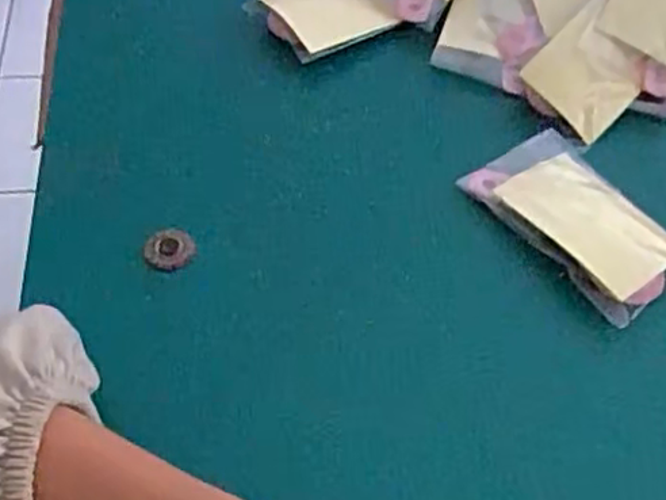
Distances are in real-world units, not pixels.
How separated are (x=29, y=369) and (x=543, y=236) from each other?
0.26m

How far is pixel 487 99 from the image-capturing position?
19.75 inches

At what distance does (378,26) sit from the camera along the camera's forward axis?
0.53 m

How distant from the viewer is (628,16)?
0.48 metres

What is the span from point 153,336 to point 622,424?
30.1 cm

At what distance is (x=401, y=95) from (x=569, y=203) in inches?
5.17

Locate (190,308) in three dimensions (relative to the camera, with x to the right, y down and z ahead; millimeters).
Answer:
(-96, 40, 551)

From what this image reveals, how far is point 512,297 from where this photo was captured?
0.44 meters

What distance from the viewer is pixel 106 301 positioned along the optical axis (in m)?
0.56

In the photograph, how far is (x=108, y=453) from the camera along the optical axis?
0.30 metres

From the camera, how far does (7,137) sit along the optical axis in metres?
1.63

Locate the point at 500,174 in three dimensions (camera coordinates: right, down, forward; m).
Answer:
(0.093, -0.042, 0.458)

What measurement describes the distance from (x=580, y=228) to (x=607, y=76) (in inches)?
4.43

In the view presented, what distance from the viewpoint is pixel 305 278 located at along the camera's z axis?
527mm

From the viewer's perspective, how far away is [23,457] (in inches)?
11.49

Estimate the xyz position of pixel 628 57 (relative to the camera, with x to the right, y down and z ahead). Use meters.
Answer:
(0.174, -0.112, 0.487)
